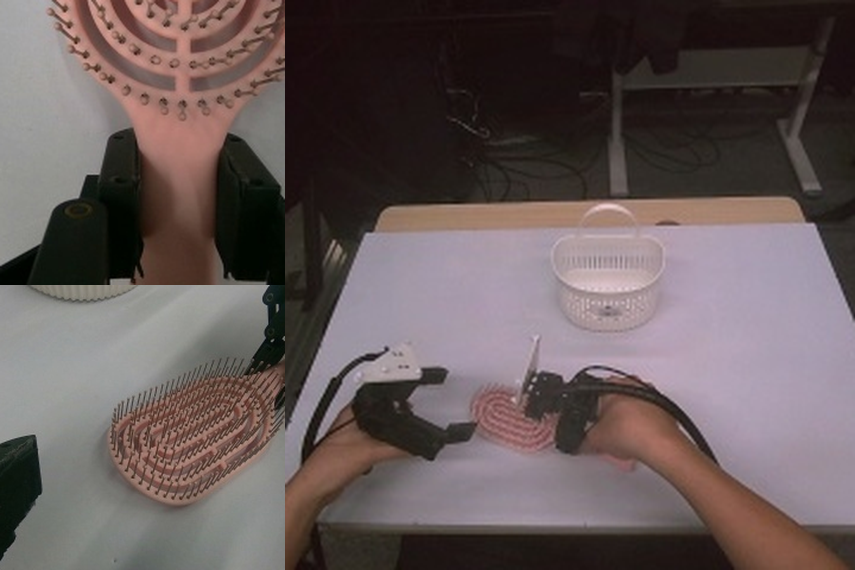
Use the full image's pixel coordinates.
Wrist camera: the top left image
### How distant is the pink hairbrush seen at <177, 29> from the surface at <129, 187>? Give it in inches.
Somewhere around 1.4 inches.

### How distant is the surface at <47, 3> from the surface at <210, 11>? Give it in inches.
Somewhere around 2.1 inches.

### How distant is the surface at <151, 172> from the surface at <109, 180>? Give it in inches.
Somewhere around 0.5 inches.

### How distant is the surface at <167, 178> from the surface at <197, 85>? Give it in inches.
Somewhere around 0.8 inches.

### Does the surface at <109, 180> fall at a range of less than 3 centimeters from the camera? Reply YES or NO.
NO

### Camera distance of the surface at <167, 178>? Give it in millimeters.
Roughly 75 millimeters.

